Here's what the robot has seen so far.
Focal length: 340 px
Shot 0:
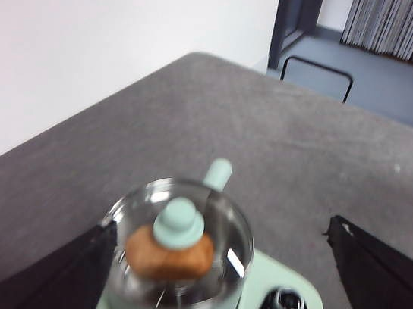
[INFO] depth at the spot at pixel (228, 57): 1253 mm
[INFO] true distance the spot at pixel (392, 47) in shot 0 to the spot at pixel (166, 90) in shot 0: 2790 mm
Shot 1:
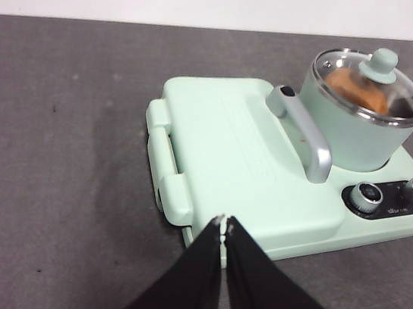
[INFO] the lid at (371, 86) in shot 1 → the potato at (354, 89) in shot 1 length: 21 mm
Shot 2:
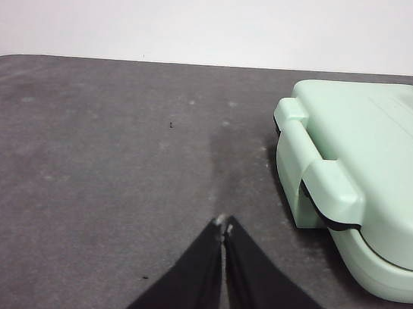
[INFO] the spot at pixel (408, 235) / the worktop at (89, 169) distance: 298 mm
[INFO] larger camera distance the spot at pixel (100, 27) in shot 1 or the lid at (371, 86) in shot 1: The spot at pixel (100, 27) in shot 1
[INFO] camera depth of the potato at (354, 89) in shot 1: 433 mm
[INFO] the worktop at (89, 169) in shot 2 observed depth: 372 mm
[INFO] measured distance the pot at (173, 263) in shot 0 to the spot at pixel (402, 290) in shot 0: 285 mm
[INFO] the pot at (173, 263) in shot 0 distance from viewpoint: 342 mm
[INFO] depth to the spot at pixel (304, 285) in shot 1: 392 mm
